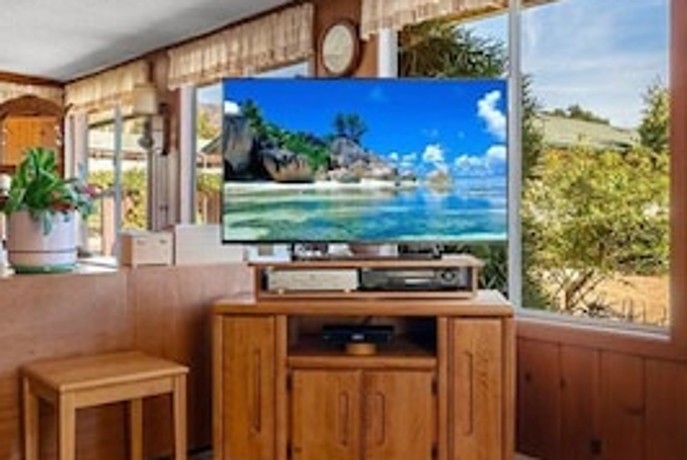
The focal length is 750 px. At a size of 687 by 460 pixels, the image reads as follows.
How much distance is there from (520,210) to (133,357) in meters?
1.71

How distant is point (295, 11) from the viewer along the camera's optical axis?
430cm

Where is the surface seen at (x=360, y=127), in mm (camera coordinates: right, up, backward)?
(64, 379, -2762)

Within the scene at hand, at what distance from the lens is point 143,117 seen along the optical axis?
5.83 m

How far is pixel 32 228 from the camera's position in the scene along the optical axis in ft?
9.29

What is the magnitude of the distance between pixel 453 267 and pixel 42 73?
523 cm

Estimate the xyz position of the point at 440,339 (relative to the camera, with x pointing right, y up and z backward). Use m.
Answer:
(0.34, -0.38, -2.62)

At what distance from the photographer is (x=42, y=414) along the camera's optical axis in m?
2.69

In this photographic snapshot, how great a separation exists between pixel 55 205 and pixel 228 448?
110 cm

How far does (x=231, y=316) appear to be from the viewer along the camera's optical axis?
2687 millimetres

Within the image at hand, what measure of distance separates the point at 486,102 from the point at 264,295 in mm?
1077

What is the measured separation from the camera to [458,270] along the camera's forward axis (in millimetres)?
2729

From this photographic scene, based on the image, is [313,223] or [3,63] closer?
[313,223]

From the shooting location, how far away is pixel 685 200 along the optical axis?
2.62m

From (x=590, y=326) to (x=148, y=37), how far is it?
12.6 ft

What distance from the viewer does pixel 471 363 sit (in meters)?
2.61

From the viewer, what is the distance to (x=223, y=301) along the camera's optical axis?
9.03ft

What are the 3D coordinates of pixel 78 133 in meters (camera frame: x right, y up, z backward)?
(-2.37, 0.88, -6.80)

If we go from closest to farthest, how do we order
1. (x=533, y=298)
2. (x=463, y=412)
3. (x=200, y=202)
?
1. (x=463, y=412)
2. (x=533, y=298)
3. (x=200, y=202)

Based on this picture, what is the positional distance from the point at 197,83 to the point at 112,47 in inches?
37.7

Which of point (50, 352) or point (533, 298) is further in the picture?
point (533, 298)

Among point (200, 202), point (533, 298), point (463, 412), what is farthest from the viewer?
point (200, 202)

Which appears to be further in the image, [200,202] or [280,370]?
[200,202]
